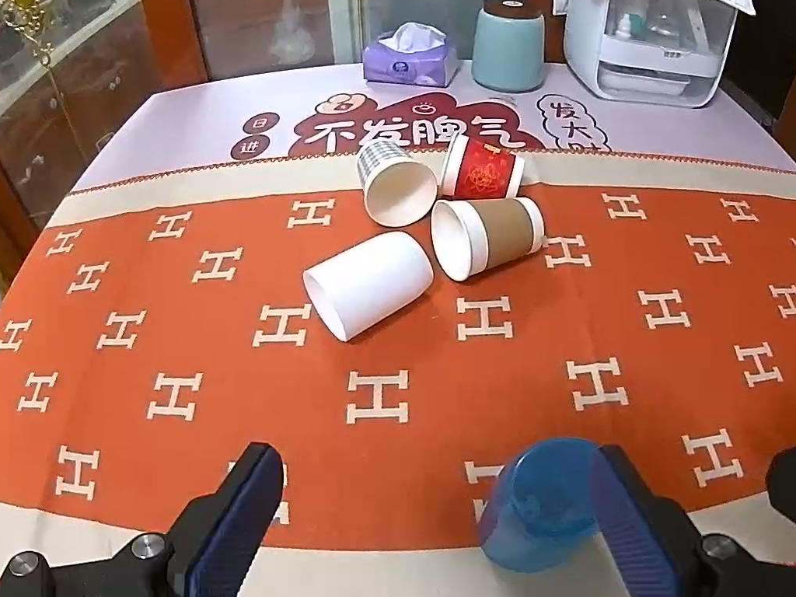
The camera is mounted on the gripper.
Input: Want the translucent blue plastic cup seen at (537, 513) closer to the image centre? Push it from which side, left or right?
Options: right | left
Output: right
Input: If this image were a map with north pointing up, which of the translucent blue plastic cup seen at (537, 513) or the teal canister would lie further north?
Options: the teal canister | the translucent blue plastic cup
Output: the teal canister
Input: If I flick the translucent blue plastic cup seen at (537, 513) sideways toward whichever left-or-right border of the image is farthest, does it go left or right?
Options: right | left
Output: left
